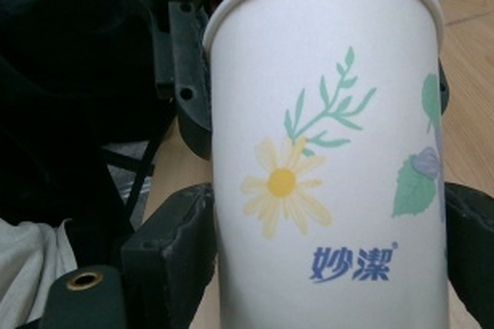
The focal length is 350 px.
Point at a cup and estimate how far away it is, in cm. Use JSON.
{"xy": [326, 194], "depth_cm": 7.3}
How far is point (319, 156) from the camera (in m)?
0.074
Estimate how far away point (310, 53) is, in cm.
7.5
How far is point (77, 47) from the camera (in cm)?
28.8
